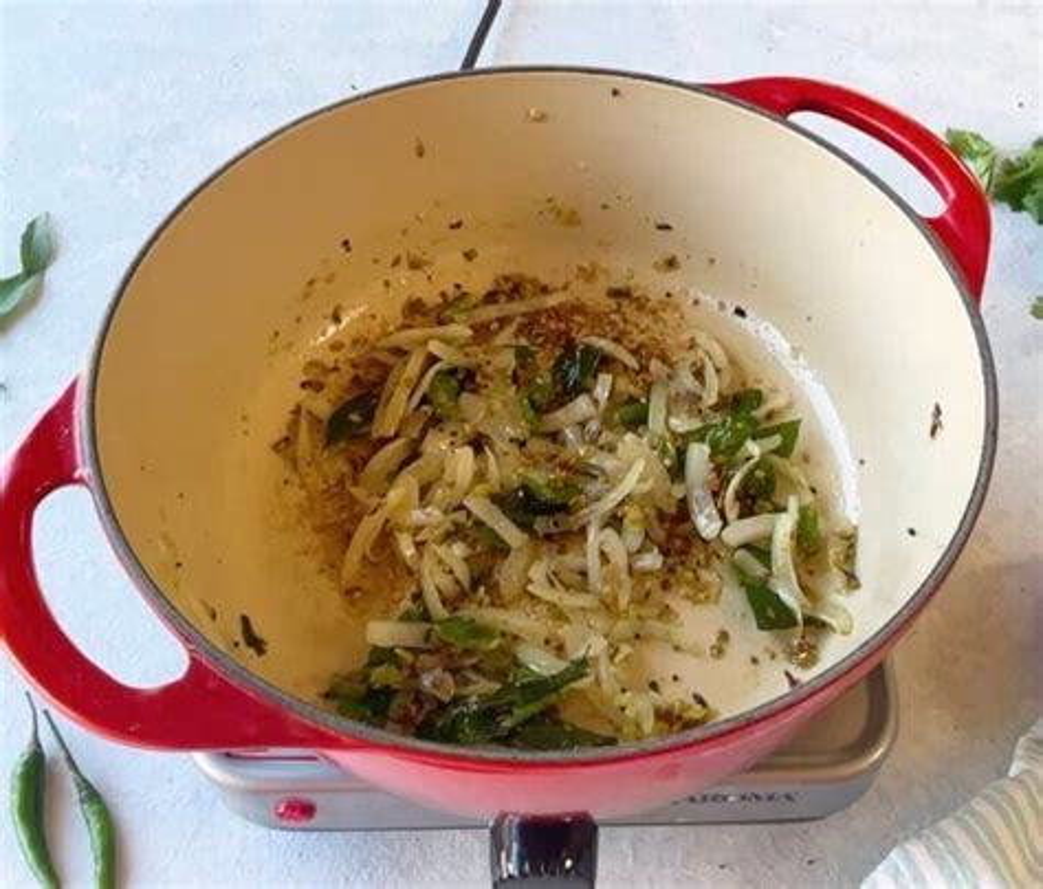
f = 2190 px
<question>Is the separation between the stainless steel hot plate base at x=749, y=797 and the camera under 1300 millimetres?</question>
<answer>yep</answer>
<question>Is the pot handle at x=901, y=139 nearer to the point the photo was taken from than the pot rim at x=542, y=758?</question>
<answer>nope</answer>
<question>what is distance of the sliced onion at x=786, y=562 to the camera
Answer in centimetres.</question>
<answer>The camera is 71.8 centimetres from the sliced onion at x=786, y=562.</answer>
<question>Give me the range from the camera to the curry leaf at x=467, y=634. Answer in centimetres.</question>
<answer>That's 69.4 centimetres.</answer>
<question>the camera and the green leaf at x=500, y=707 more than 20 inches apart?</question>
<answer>yep</answer>
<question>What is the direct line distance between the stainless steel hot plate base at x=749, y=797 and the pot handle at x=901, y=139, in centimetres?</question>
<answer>I get 21.6 centimetres.</answer>
